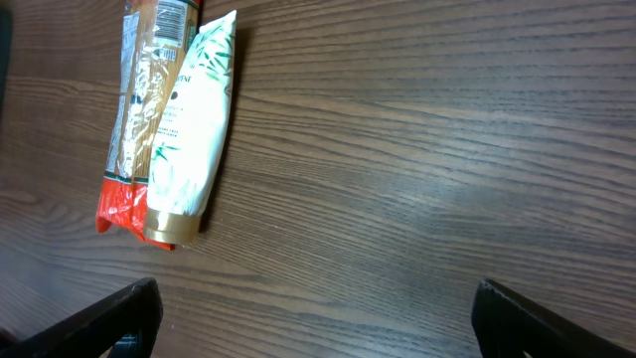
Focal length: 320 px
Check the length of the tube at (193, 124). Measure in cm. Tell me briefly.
Best guess, 20.4 centimeters.
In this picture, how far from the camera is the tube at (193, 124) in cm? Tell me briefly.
The tube at (193, 124) sits about 28.5 centimeters away.
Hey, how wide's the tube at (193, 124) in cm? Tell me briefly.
That'd be about 5.7 centimeters.
